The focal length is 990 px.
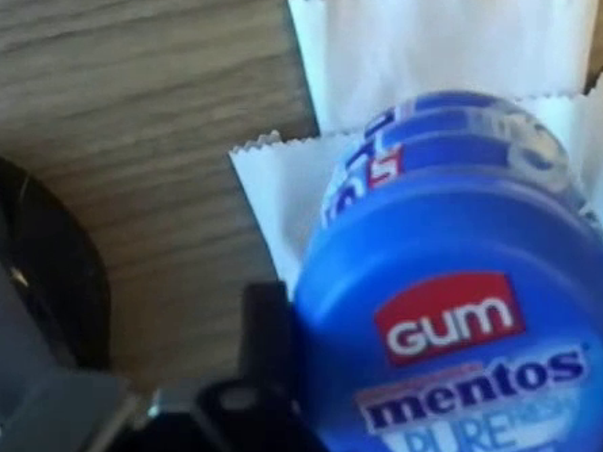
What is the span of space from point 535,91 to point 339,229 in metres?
0.133

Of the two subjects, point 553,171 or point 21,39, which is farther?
point 21,39

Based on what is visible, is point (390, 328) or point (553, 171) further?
point (553, 171)

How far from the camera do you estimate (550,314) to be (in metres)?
0.138

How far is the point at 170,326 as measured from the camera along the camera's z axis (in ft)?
0.987

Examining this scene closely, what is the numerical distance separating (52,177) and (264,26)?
76mm

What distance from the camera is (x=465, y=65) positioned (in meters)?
0.263

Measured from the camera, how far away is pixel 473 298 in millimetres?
139

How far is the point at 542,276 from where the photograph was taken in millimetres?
136

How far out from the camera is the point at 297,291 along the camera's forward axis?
152 millimetres

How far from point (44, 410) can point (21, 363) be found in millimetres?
155

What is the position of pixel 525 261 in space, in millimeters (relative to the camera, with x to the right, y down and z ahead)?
(31, 5, 136)

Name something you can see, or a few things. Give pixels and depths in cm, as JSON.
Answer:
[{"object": "blue bottle", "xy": [477, 333], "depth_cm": 14.0}]

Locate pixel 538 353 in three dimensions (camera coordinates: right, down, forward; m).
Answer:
(0.033, 0.018, 0.140)

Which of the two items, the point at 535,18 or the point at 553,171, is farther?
the point at 535,18

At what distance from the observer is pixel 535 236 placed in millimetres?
138

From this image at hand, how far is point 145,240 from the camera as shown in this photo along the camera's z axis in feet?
0.955
